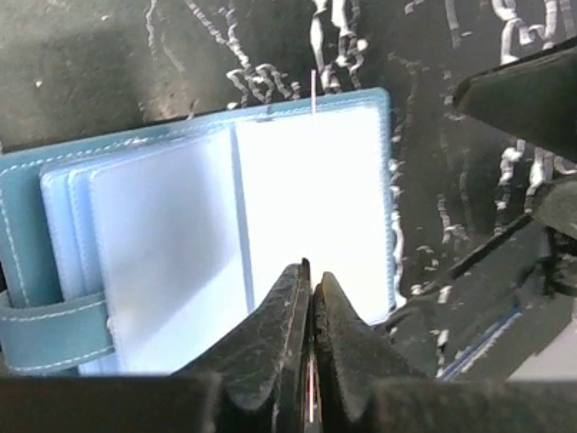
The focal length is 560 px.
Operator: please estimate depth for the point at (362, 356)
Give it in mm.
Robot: Roughly 86 mm.
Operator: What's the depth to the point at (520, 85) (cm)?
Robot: Roughly 22.6 cm.
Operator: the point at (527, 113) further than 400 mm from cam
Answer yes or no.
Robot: No.
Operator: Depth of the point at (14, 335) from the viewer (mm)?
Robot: Roughly 164 mm.
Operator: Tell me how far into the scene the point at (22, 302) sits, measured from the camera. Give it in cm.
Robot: Roughly 17.0 cm.
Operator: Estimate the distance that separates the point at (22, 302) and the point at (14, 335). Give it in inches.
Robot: Roughly 0.4 in.
